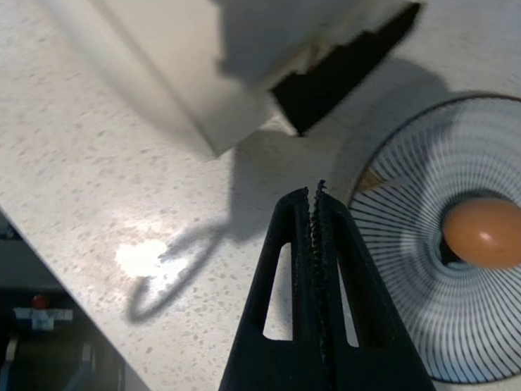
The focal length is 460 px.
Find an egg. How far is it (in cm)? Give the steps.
Position in the image: (491, 232)
Endpoints: (491, 198), (491, 268)
Apparent size = 268 − 198 = 70 px
Physical size ≈ 4.1 cm
Distance from the camera = focal length × physical size / apparent size = 460 × 4.1 / 70 = 26.9 cm
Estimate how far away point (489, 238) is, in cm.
26.2
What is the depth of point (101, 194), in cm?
28.3
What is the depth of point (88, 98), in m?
0.275
